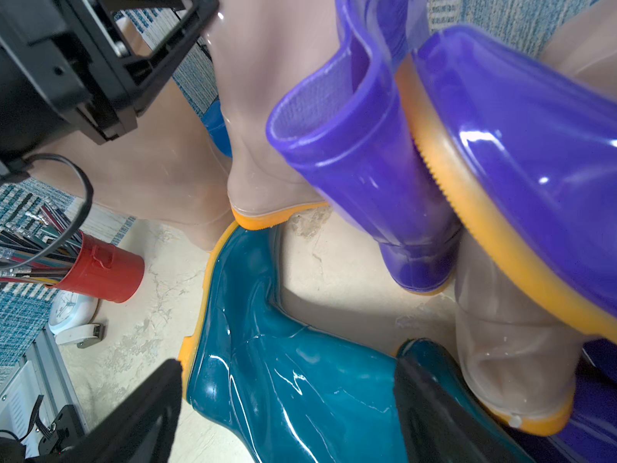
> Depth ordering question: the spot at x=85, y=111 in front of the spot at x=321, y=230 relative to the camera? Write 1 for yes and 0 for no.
1
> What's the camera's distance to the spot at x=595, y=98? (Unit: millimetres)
About 90 mm.
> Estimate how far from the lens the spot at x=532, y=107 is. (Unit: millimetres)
About 93 mm.
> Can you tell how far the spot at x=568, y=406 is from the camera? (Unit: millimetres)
About 177 mm.
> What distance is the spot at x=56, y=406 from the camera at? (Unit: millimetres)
About 426 mm.
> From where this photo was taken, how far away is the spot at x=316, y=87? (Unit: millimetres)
About 92 mm.
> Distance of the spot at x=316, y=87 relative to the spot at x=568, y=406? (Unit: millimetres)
About 234 mm.
